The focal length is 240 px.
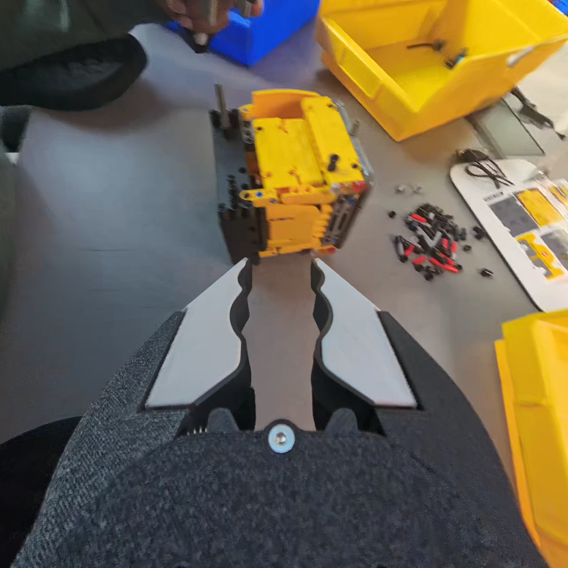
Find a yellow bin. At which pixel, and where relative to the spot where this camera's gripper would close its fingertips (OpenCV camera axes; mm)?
(430, 61), offset (258, -376, 266)

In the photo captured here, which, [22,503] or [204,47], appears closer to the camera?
[22,503]

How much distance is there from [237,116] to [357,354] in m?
0.20

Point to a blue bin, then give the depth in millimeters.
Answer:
[261,33], 320 millimeters

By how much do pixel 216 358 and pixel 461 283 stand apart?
27.8cm

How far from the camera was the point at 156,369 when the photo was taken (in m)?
0.07

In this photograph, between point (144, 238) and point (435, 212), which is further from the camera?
point (435, 212)

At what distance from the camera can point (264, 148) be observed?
17.0cm

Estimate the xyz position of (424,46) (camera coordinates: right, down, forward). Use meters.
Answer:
(0.255, -0.432, 0.434)

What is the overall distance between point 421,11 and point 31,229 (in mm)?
633

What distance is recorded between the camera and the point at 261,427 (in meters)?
0.17

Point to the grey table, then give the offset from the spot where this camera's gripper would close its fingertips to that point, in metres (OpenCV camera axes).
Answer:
[107, 215], offset (-0.162, -0.049, 0.067)

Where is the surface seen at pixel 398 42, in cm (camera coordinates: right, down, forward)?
(20.3, -42.8, 42.1)

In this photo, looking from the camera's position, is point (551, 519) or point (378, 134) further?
point (378, 134)

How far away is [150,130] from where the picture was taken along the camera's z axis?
0.878 feet

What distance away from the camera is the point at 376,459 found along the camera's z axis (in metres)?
0.05

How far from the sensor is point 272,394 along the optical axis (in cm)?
18.3

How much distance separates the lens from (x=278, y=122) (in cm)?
18.2

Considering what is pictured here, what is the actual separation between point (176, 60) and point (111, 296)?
340mm

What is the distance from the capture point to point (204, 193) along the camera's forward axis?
247 millimetres
